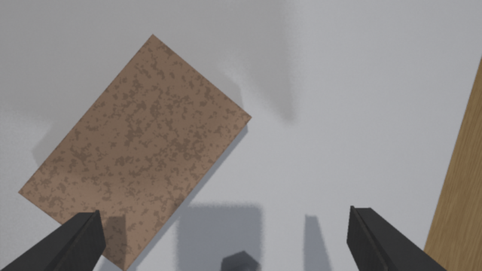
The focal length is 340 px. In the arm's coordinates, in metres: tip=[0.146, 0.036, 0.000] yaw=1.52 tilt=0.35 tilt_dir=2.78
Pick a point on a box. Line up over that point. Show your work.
Box: pixel (138, 150)
Where the gripper would land: (218, 192)
Gap right in the image ≈ -0.032 m
Gap up in the image ≈ 0.022 m
Image right, in the arm's axes = (cos(yaw), sin(yaw)) = (cos(1.52), sin(1.52)) = (0.051, 0.999)
Image up, in the arm's axes = (-sin(yaw), cos(yaw)) = (-0.999, 0.051)
Move = gap right × image right + gap up × image up = -0.032 × (0.051, 0.999) + 0.022 × (-0.999, 0.051) = (-0.024, -0.031) m
Goal = tip + move = (0.146, 0.036) + (-0.024, -0.031) = (0.122, 0.005) m
Distance to move = √((-0.024)² + (-0.031)²) = 0.039 m
Lined up already (within 0.02 m)? 0.039 ≥ 0.02, so no
